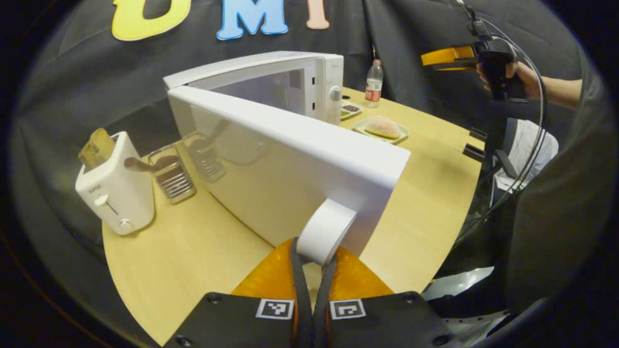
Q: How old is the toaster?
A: Can't tell from the photo.
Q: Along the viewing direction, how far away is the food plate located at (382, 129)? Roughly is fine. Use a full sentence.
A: The range from the camera to the food plate located at (382, 129) is 61 cm.
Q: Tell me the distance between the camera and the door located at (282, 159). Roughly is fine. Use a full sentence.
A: The camera sees the door located at (282, 159) at a depth of 13 cm.
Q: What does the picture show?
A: A gripper with orange fingers is at the handle of an open white microwave on a light wooden table, with a toaster, a bottle and plates nearby, while a person's hand holds another device at the right.
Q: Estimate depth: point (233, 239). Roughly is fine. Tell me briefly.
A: The camera depth at point (233, 239) is 34 cm.
